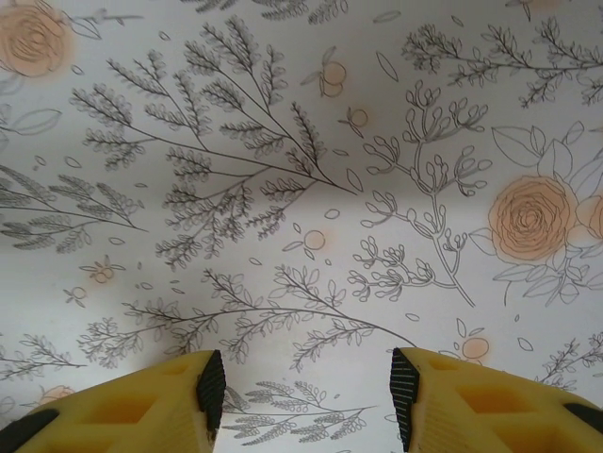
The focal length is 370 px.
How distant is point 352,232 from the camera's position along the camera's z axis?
0.162 metres

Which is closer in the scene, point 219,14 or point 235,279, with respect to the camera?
point 219,14

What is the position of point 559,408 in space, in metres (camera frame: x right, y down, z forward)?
(0.043, 0.031, 0.061)

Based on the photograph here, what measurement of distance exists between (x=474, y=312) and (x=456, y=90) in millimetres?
100

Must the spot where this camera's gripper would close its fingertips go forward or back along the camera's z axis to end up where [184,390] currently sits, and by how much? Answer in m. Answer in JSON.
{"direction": "back", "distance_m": 0.024}

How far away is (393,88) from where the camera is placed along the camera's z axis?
151 mm

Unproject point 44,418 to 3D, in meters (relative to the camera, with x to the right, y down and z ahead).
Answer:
(-0.044, 0.033, 0.062)

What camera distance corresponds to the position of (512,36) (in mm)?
148

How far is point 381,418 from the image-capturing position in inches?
7.13

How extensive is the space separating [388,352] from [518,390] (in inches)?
4.35

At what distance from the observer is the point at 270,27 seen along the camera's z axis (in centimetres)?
14.5

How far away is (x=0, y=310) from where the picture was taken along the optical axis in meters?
0.165

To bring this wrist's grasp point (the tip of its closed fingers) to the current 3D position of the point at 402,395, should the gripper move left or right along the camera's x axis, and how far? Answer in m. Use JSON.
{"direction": "right", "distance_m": 0.022}

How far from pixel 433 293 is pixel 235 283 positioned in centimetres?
9.1

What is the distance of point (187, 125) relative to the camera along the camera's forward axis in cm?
15.1

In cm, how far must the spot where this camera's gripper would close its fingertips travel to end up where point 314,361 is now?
8.6

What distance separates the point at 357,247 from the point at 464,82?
8.2cm

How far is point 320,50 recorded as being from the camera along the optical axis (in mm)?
147

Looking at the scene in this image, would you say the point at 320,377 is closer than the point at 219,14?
No

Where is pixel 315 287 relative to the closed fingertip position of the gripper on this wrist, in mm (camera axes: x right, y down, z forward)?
(4, -8, 73)

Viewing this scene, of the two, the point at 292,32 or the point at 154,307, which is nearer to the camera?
the point at 292,32

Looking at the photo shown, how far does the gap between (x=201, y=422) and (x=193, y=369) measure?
1.1 centimetres

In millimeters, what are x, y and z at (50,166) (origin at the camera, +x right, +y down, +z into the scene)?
(-107, -25, 153)

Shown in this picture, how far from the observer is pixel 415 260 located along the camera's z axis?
0.165m
